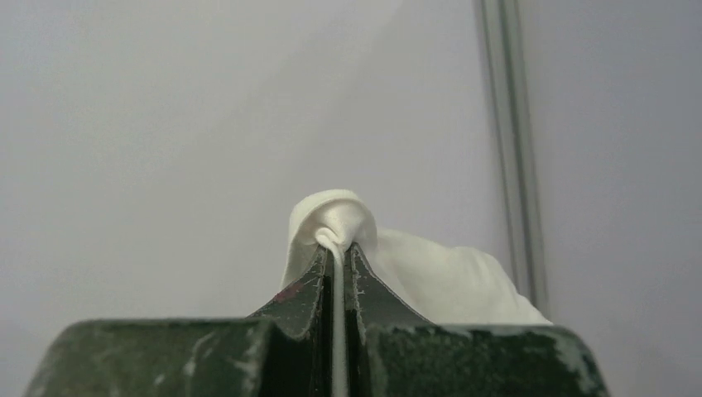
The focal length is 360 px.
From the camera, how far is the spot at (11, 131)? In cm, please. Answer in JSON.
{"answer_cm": 42.9}
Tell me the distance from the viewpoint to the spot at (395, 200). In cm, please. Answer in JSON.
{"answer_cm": 46.7}
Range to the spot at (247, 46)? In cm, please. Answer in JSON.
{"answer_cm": 42.8}
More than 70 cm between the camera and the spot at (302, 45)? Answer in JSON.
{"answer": false}
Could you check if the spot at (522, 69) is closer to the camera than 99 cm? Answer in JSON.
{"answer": true}
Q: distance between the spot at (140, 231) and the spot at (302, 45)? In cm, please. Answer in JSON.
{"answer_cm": 31.5}
